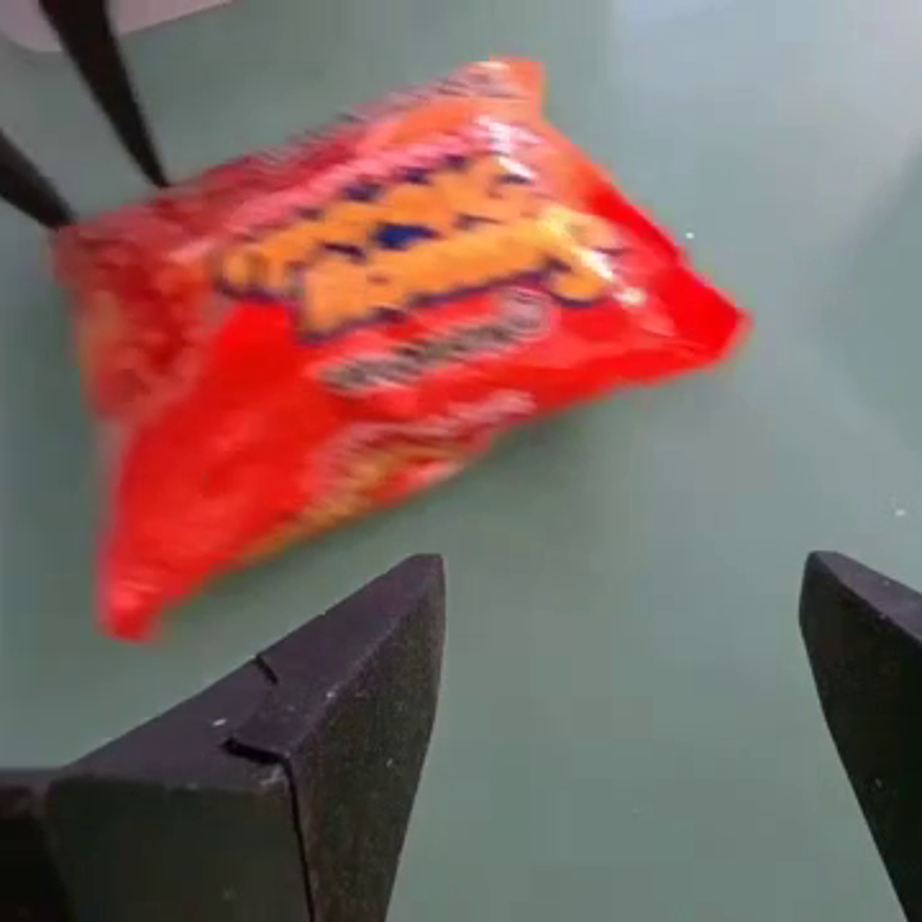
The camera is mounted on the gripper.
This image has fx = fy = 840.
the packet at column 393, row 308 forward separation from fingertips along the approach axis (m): 0.071
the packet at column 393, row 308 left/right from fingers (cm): 4.5 to the left
